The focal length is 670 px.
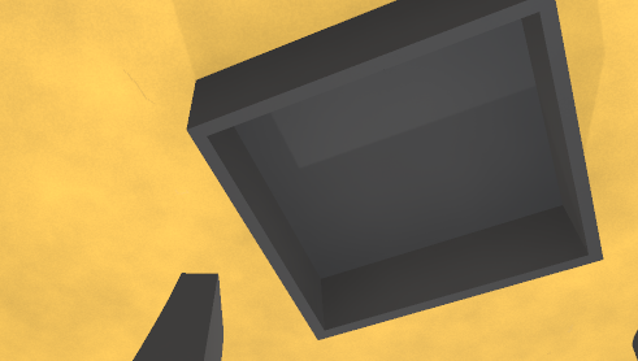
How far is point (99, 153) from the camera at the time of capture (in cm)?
26.3

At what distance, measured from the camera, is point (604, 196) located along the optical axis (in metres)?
0.29

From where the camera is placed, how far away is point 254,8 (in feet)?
0.76

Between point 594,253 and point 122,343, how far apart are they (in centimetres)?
22.4

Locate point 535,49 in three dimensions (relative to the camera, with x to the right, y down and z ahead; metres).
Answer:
(0.072, -0.043, 0.227)

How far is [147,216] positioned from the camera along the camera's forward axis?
284mm

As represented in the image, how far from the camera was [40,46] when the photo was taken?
0.768ft

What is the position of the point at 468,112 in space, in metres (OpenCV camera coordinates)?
(0.056, -0.026, 0.257)

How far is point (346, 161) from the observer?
26.8 centimetres

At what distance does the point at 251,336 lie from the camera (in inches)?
13.23

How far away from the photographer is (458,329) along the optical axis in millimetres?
339

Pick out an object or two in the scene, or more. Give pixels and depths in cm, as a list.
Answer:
- tray (408, 151): 26.7 cm
